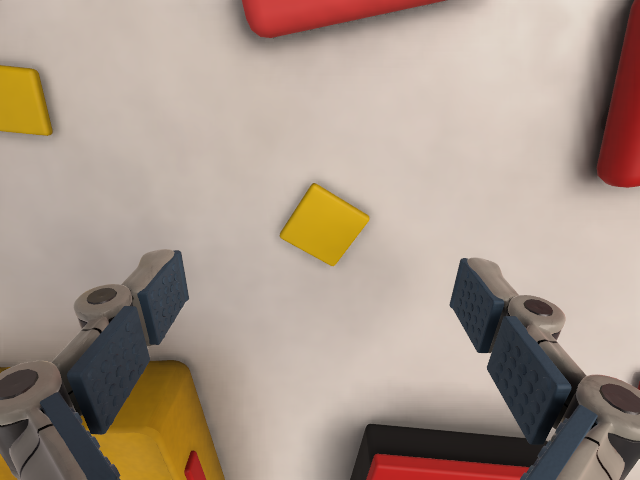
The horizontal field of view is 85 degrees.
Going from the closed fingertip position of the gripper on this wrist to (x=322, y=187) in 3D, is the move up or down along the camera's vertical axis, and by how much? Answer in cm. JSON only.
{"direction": "up", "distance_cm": 4.1}

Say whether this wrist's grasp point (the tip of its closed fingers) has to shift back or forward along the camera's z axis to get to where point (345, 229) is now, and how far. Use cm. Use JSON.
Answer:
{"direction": "forward", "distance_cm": 4.1}

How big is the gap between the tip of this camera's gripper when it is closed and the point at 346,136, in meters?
0.07

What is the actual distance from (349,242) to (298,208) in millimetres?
32

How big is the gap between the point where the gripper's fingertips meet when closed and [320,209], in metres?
0.05

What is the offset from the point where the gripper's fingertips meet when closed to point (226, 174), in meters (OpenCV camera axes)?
(-0.046, -0.047, 0.033)

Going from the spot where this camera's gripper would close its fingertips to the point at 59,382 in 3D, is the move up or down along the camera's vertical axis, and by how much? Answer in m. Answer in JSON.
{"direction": "down", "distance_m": 0.017}

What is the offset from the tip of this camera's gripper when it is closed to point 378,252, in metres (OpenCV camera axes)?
(0.032, -0.008, 0.053)

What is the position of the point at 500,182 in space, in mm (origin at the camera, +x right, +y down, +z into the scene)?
(89, -28, 174)

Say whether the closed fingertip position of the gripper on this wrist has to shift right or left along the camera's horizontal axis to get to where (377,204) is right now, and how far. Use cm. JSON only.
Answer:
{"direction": "right", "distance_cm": 2.9}

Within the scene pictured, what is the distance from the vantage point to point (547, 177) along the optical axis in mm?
172

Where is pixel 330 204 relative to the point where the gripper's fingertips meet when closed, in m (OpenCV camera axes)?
(0.005, -0.032, 0.035)

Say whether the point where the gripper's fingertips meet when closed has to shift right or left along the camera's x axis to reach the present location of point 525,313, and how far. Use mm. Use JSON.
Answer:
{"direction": "right", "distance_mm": 60}

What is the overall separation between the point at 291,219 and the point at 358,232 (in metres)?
0.04

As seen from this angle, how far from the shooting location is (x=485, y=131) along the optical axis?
16.3 cm

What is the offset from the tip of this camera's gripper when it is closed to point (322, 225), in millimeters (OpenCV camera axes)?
(1, -22, 40)

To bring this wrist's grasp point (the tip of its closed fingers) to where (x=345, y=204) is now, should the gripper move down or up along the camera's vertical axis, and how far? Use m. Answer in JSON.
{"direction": "up", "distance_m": 0.032}

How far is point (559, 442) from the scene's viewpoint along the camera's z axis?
6.9 centimetres

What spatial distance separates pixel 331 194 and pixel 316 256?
35mm

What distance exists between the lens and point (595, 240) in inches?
7.40
